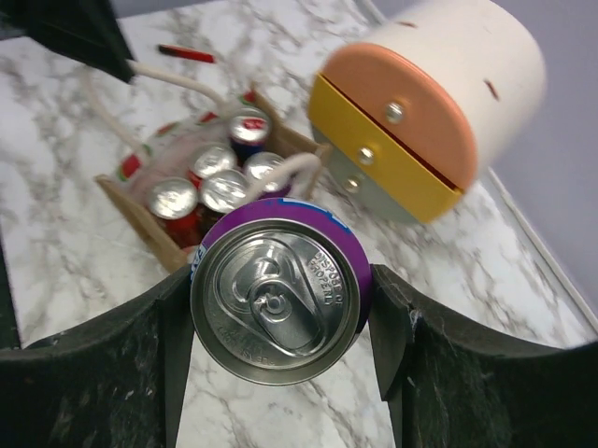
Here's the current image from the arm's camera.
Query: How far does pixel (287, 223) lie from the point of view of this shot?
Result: About 11.8 cm.
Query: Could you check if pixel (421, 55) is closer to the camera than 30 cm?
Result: No.
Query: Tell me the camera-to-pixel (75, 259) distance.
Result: 48.8 cm or so.
